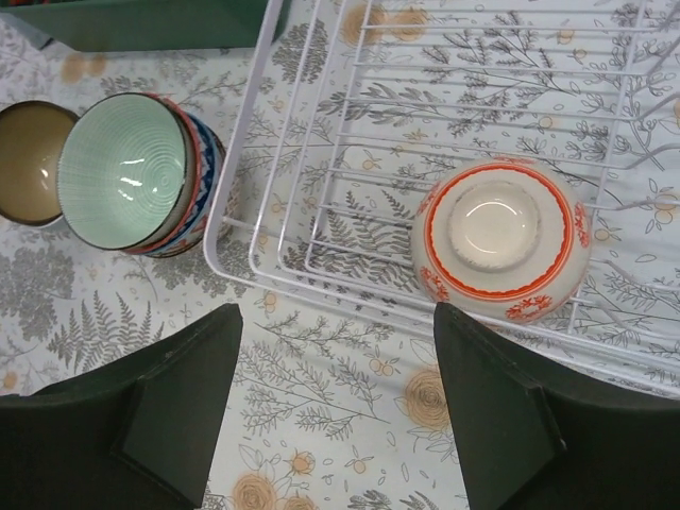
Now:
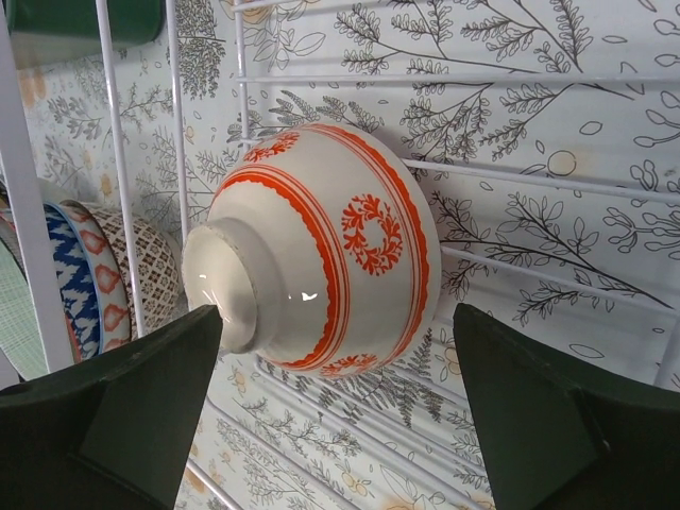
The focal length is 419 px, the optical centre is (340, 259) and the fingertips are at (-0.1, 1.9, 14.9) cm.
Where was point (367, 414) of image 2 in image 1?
[404, 299]
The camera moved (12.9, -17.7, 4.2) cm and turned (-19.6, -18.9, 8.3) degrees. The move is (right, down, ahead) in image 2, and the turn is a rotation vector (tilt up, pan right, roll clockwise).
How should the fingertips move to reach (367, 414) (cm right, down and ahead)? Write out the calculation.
In image 1: (404, 299)
Lens distortion: small
Corrected for the turn = (404, 299) rotated by (19.6, 18.9, -8.3) degrees = (559, 126)
Disparity in y = 126 - 414 = -288 px
Pixels from centre = 126 - 259 = -133 px
Depth = (focal length * move down - pixels from centre * move ahead) / disparity = (419 * (-17.7) - (-133) * 4.2) / (-288) = (-7416.3 - (-558.6)) / (-288) = -6857.7 / (-288) = 23.8 cm
Right of the camera = (x - centre x) * depth / focal length = (367 - 340) * 23.8 / 419 = 1.5 cm
Down from the camera = (y - centre y) * depth / focal length = (414 - 259) * 23.8 / 419 = 8.8 cm
From the fingertips = (right, down, depth) - fingertips = (1.5, 8.8, 23.8) - (-0.1, 1.9, 14.9) = (1.6, 6.9, 8.9) cm
Is that point where the fingertips would close? no
